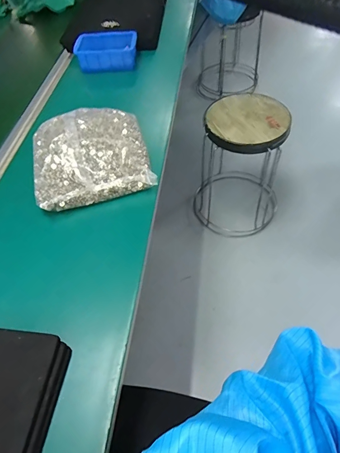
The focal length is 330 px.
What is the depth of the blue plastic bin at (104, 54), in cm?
83.3
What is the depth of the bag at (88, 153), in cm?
59.6
